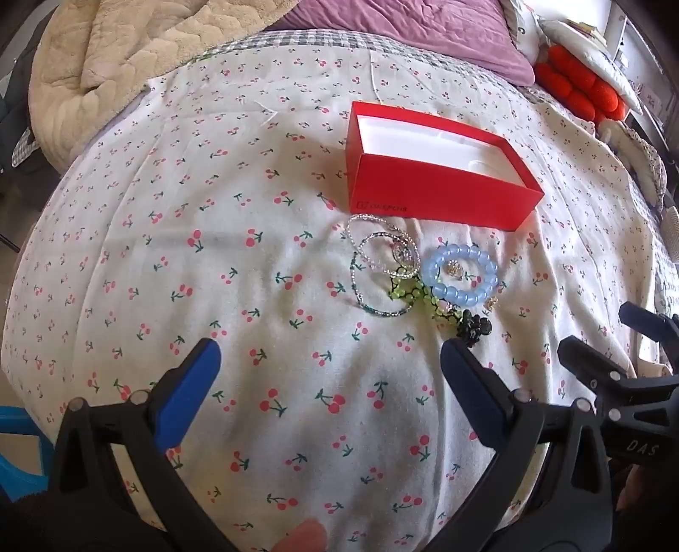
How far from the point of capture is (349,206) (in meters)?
0.21

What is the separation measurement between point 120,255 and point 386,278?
22.3 centimetres

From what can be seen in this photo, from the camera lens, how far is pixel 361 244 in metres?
0.19

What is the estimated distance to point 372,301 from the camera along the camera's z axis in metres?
0.17

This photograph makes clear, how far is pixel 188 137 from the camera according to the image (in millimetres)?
244

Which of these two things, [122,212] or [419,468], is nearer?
[419,468]

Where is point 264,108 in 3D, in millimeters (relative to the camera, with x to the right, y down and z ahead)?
(-78, -192, 269)

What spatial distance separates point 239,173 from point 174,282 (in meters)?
0.11

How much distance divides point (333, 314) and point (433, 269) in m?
0.09

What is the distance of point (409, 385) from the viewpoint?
144 mm

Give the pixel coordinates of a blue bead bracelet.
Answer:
(460, 276)

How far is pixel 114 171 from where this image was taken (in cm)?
23.5

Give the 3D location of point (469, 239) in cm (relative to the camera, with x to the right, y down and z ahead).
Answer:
(12.5, -2.5, 20.7)

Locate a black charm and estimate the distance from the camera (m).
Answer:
(475, 329), 0.150 m

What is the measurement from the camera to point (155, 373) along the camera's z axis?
0.13 meters

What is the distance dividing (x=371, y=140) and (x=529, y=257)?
18.4 cm

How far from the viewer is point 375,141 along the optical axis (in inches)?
7.96

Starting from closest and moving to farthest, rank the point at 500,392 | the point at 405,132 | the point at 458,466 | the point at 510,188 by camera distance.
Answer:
the point at 500,392
the point at 458,466
the point at 510,188
the point at 405,132

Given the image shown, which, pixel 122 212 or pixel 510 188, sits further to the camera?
pixel 122 212
